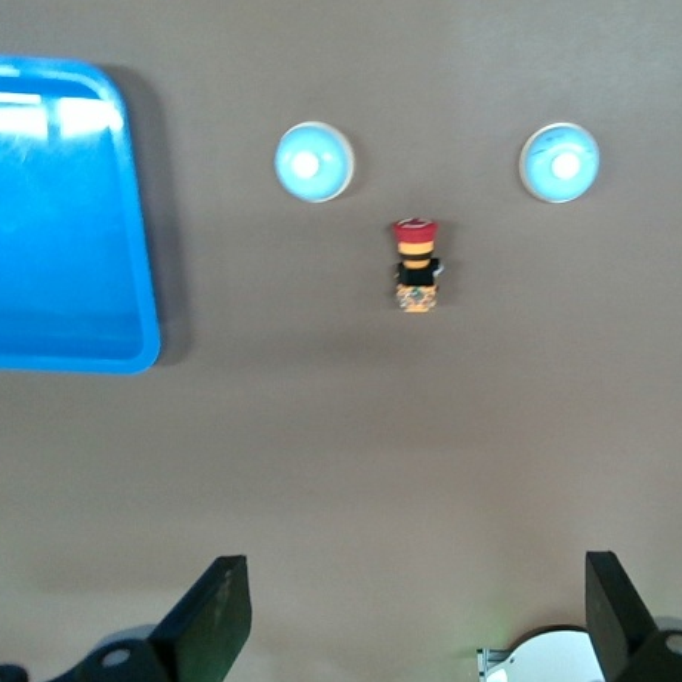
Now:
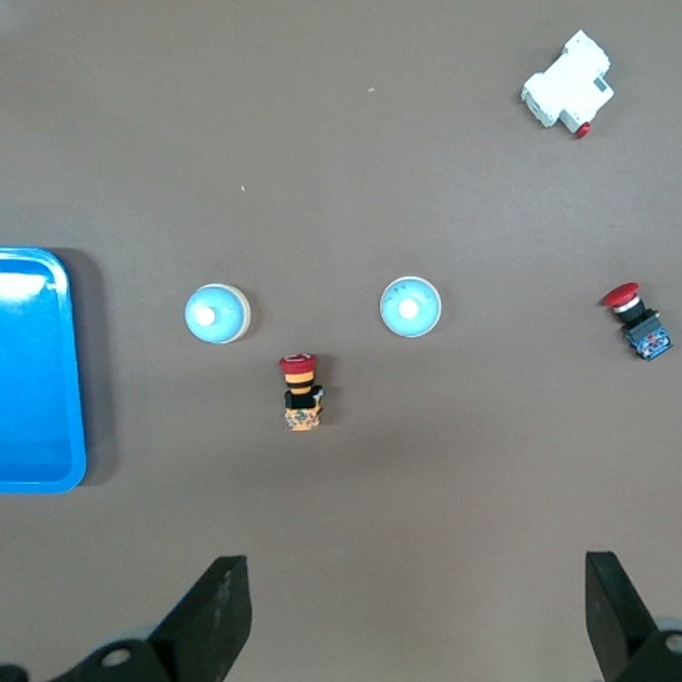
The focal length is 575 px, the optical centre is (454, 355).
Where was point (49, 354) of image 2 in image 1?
[105, 207]
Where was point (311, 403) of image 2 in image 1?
[429, 279]
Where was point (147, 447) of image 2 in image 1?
[228, 323]
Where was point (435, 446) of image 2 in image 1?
[568, 334]
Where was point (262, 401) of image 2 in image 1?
[367, 274]
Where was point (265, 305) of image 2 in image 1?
[373, 153]
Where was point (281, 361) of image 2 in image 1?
[394, 226]
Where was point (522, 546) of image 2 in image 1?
[652, 448]
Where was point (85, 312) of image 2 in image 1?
[145, 155]
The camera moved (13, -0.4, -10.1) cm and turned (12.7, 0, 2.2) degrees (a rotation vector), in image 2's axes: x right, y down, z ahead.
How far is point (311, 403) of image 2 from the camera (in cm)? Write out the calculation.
Same point in image 1: (429, 279)
Lens distortion: small
Corrected for the turn = (429, 279) rotated by (-12.7, 0, -2.2) degrees = (429, 408)
Parallax in x = 429 − 311 = 118 px
Pixels from centre = 429 − 454 = -25 px
Depth = (focal length × move right − pixels from centre × move ahead) ÷ parallax = (575 × 13 − (-25) × (-10.1)) ÷ 118 = (7475 − 252.5) ÷ 118 = 7222.5 ÷ 118 = 61.2 cm
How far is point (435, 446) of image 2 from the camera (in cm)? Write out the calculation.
Same point in image 1: (568, 334)
Lens distortion: small
Corrected for the turn = (568, 334) rotated by (-12.7, 0, -2.2) degrees = (571, 458)
Parallax in x = 571 − 435 = 136 px
Pixels from centre = 571 − 454 = 117 px
Depth = (focal length × move right − pixels from centre × move ahead) ÷ parallax = (575 × 13 − 117 × (-10.1)) ÷ 136 = (7475 − (-1181.7)) ÷ 136 = 8656.7 ÷ 136 = 63.7 cm
